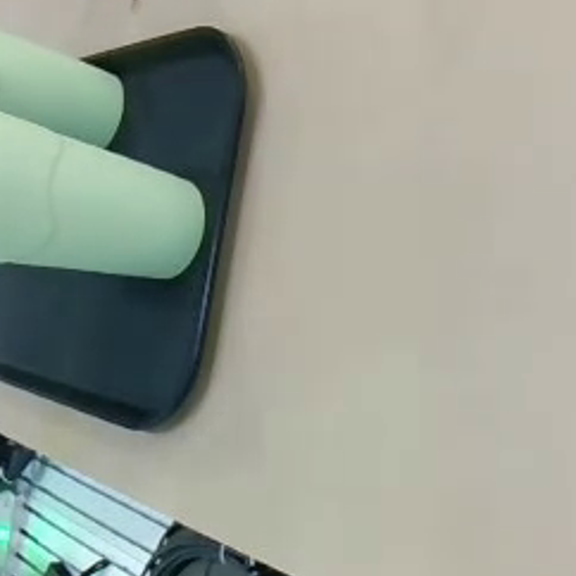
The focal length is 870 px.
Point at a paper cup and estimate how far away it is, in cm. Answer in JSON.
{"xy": [13, 193], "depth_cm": 43.4}
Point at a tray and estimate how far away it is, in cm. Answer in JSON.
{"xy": [108, 348], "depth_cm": 60.1}
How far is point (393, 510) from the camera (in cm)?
40.5
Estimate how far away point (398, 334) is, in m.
0.411
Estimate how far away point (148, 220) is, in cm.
50.0
